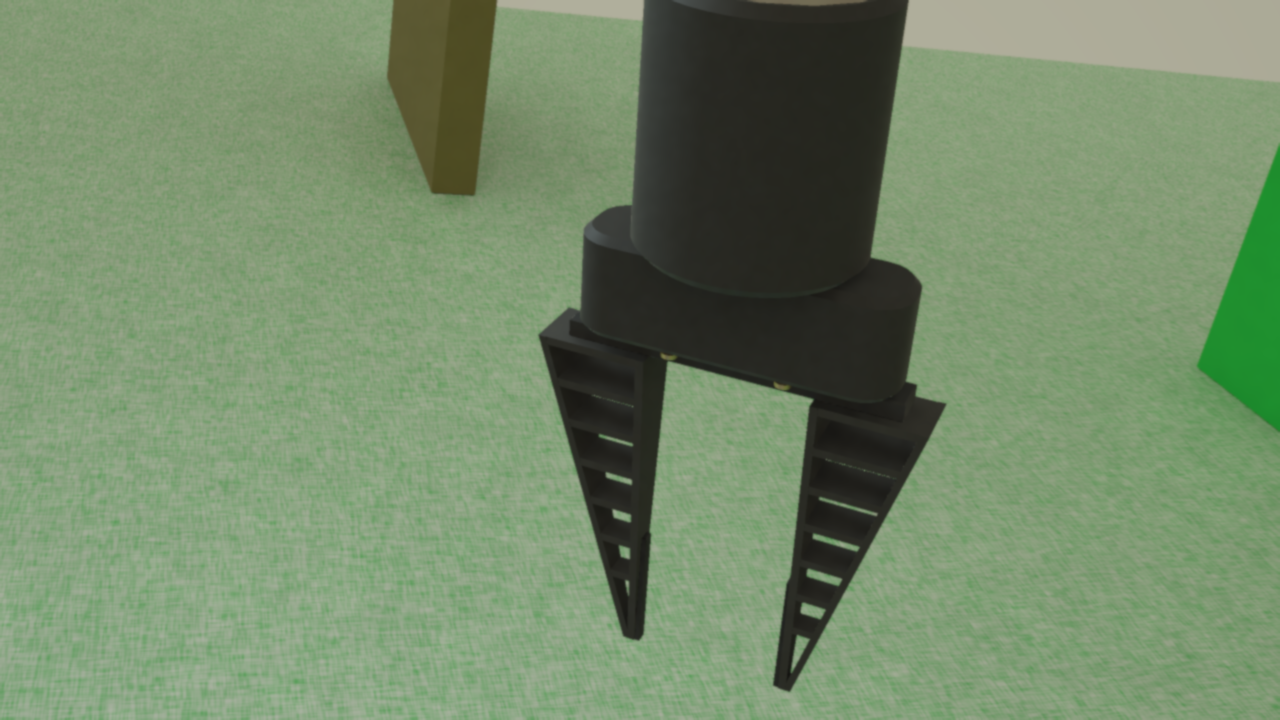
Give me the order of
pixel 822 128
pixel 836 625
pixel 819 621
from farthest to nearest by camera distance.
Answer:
pixel 836 625 > pixel 819 621 > pixel 822 128

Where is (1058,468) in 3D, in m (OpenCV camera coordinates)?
(0.696, 0.180, 2.360)

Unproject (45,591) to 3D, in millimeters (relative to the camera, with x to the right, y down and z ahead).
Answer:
(-699, 272, 1668)

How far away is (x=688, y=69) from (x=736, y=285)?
0.183 feet

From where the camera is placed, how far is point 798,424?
2353mm

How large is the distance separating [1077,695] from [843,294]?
5.207 feet

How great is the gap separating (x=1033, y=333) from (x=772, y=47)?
104.62 inches

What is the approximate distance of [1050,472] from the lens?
2343 millimetres

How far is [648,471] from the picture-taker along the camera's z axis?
0.437 meters

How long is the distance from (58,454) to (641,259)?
173.8cm

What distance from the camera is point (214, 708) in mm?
1539

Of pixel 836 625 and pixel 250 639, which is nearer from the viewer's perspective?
pixel 250 639

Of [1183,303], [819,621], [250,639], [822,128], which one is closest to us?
[822,128]

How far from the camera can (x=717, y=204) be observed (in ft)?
1.149

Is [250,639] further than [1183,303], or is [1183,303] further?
[1183,303]

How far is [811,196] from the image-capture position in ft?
1.143

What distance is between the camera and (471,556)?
1868mm

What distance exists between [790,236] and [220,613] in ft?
4.828

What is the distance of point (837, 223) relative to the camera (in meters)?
0.356

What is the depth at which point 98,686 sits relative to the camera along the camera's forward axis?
1.540m

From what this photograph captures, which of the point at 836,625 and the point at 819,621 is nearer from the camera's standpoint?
the point at 819,621

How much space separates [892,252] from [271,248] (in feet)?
4.446

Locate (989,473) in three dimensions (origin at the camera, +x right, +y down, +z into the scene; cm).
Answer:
(56.8, 18.4, 230.6)
